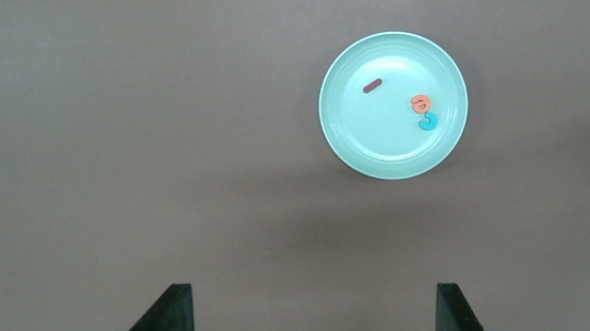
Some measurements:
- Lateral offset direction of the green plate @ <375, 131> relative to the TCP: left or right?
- I'd say right.
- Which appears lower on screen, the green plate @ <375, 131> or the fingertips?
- In the 2D image, the fingertips appear lower than the green plate @ <375, 131>.
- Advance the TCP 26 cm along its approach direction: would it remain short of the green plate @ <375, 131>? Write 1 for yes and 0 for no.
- 1
